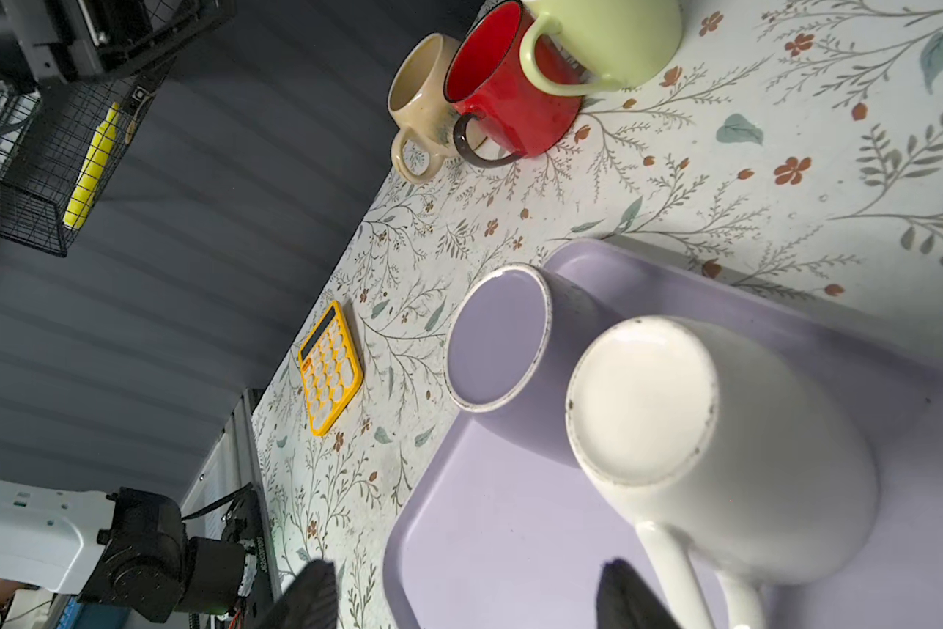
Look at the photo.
### Suppose a depth sensor's output is colored so far things are bright and near things are dark. Which of the beige mug at pixel (417, 105) or the white mug at pixel (715, 444) shows up brighter?
the beige mug

### If the white mug at pixel (715, 444) were mistakenly moved to exactly where the beige mug at pixel (417, 105) is, would it shift to the right or left?
left

### Keeping the red mug at pixel (524, 117) visible while masking the white mug at pixel (715, 444), from which side of the image should a card slide in: right or left?
right

### If a function returns true when its first argument is farther from the camera, does `check(the white mug at pixel (715, 444), the beige mug at pixel (417, 105))` return true?
no

